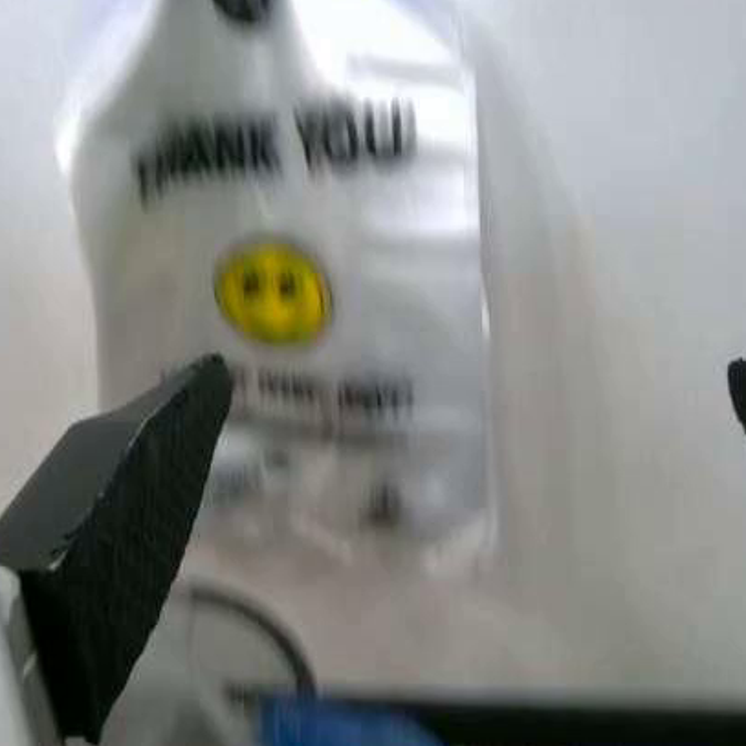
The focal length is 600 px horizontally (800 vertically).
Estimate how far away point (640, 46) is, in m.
0.407
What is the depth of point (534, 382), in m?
0.475
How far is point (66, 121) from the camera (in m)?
0.387
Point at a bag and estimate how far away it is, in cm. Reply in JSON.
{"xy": [294, 288], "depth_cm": 44.4}
